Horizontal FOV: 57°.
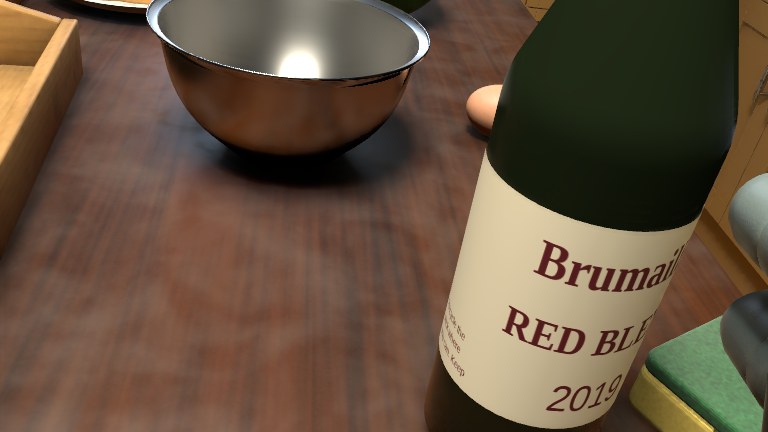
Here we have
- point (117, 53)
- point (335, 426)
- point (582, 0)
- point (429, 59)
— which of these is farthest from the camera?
point (429, 59)

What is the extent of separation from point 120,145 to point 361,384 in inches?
9.98

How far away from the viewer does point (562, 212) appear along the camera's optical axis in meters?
0.22

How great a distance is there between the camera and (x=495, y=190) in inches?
9.19

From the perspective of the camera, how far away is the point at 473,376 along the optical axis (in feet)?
0.87

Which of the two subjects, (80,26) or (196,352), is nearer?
(196,352)

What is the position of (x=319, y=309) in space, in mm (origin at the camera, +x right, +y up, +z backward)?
(-33, -48, -367)

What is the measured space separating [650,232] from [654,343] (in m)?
0.19

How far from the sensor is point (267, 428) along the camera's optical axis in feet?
0.98

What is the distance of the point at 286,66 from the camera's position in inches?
21.39

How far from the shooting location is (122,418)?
11.59 inches

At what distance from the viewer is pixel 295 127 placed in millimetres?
414

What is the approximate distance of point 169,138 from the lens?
0.49 meters

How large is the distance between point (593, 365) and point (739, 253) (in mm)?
2015

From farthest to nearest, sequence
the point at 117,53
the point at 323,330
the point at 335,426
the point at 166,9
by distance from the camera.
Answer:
the point at 117,53
the point at 166,9
the point at 323,330
the point at 335,426

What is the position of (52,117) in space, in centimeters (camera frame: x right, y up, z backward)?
(-21.5, 6.4, -46.0)

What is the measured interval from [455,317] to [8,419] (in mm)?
185

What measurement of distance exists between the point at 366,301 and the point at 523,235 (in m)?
0.16

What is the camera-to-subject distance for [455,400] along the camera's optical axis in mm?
279

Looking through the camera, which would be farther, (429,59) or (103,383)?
(429,59)

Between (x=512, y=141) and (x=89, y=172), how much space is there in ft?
1.03

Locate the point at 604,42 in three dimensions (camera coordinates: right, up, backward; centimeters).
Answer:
(6.1, 4.8, -19.7)

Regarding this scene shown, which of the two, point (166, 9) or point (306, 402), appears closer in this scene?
point (306, 402)
